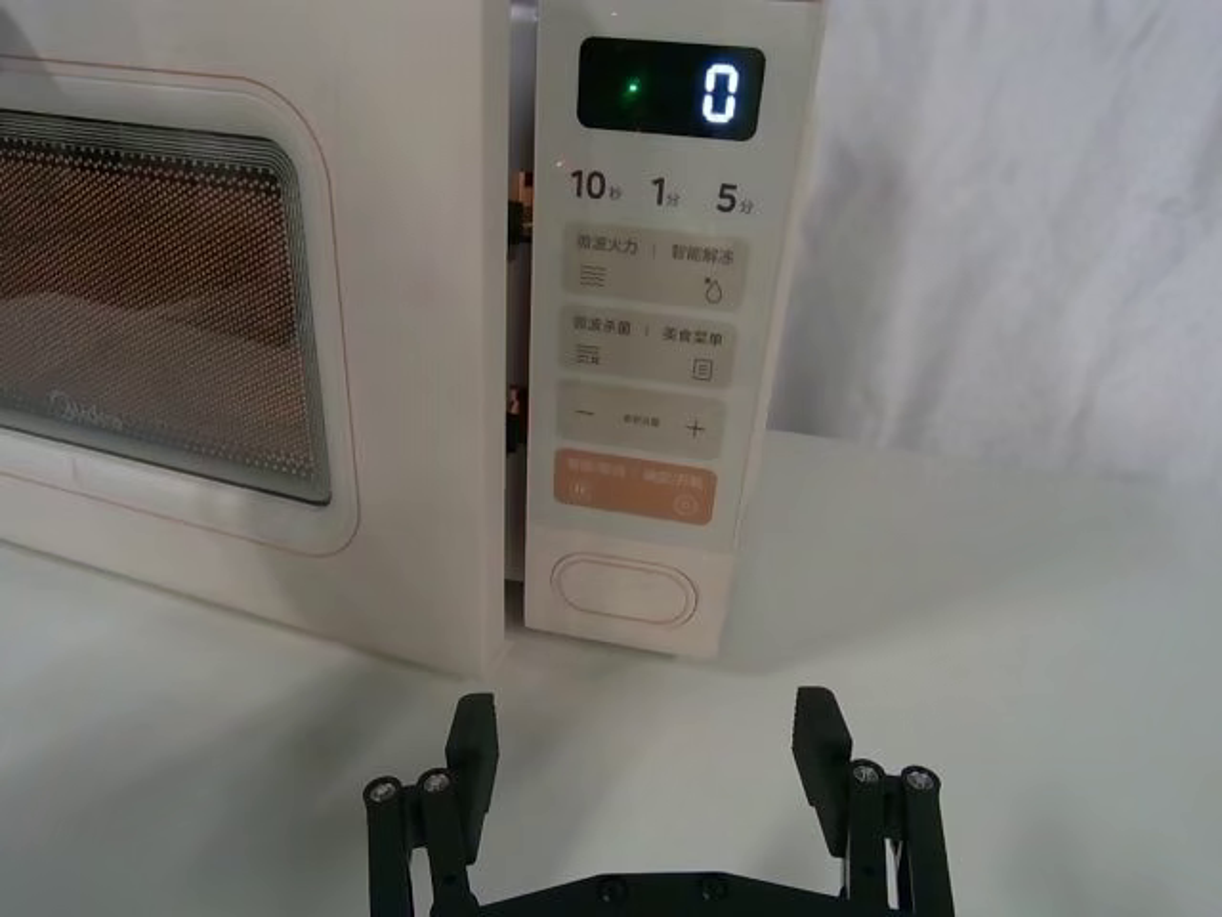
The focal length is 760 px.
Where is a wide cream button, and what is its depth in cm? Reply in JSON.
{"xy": [627, 587], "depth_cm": 29.3}
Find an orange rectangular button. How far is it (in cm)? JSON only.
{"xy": [634, 484], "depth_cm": 27.2}
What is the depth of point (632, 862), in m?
0.24
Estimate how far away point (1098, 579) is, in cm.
39.8
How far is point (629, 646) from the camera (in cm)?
32.6
